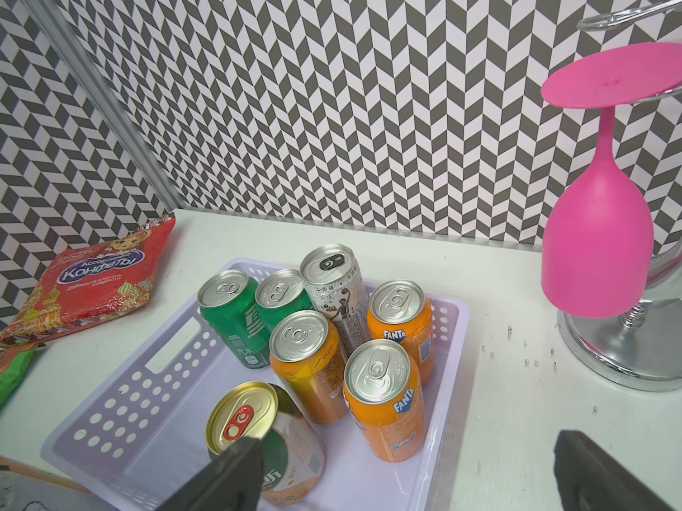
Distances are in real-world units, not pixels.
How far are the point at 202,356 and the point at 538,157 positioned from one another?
52.9cm

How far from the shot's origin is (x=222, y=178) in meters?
0.713

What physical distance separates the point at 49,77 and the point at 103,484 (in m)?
0.665

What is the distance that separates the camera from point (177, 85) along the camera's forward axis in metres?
0.616

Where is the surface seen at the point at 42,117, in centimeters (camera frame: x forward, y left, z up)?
(64.8, 51.6, 22.5)

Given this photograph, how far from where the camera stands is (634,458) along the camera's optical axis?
23.2 centimetres

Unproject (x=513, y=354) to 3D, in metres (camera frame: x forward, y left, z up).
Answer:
(0.334, -0.210, -0.113)

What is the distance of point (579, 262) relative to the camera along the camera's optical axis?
0.690 ft

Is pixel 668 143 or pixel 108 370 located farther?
pixel 108 370

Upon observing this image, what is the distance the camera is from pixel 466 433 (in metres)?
0.289

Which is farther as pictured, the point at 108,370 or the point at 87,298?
the point at 87,298

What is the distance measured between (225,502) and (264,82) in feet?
1.831

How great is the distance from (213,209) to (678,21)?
2.749ft

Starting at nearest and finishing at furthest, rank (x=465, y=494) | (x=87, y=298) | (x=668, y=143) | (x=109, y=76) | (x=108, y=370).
(x=465, y=494) < (x=668, y=143) < (x=108, y=370) < (x=87, y=298) < (x=109, y=76)

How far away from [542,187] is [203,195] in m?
0.714

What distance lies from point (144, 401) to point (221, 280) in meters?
0.158

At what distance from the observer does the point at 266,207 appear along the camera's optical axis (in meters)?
0.701

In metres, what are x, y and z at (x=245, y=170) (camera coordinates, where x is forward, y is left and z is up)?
(0.665, 0.184, 0.159)

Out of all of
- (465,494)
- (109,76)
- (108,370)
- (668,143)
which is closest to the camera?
(465,494)

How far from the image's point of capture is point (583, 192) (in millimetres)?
199

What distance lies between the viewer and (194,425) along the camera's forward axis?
37.6 cm

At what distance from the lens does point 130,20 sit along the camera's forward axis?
0.576 metres

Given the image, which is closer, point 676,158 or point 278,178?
point 676,158
